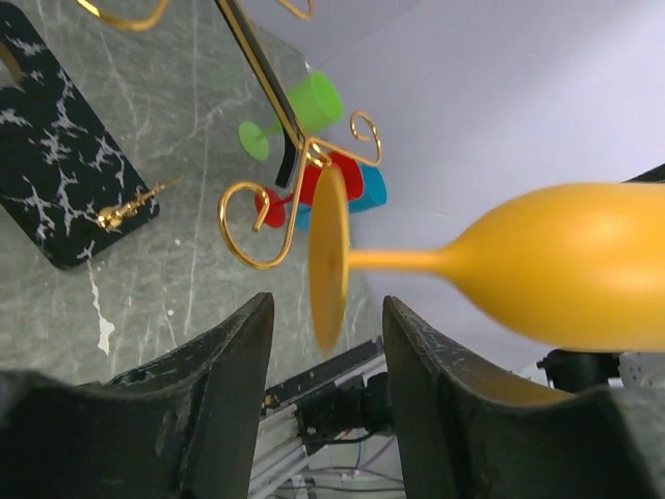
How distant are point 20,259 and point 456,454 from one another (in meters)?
0.439

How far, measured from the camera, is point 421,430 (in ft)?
0.294

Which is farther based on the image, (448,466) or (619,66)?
(619,66)

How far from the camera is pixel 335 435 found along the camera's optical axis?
2.134 feet

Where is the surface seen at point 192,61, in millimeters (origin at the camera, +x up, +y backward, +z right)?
(308, -653, -225)

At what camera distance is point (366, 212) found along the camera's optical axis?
96.8 cm

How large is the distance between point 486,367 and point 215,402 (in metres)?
0.056

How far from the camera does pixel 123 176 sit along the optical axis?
46.7 centimetres

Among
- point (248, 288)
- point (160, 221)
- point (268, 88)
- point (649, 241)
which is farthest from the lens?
point (248, 288)

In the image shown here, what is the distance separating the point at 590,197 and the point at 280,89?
0.221m

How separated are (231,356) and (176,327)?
435 mm

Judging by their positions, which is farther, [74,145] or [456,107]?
[456,107]

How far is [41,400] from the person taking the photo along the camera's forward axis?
0.117 feet

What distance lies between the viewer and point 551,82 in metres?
0.752

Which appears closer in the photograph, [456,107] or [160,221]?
[160,221]

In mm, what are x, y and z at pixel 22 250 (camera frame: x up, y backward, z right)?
(2, -379, -292)

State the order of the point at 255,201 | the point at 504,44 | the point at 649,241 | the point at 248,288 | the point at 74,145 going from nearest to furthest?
the point at 649,241 < the point at 74,145 < the point at 248,288 < the point at 255,201 < the point at 504,44

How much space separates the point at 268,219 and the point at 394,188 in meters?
0.355

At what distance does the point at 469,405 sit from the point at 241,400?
6.2 cm

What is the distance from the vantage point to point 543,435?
43mm

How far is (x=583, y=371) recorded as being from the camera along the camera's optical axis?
48.8 cm

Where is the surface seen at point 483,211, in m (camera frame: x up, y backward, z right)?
(0.083, -0.826, 0.310)

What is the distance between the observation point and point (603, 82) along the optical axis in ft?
2.326
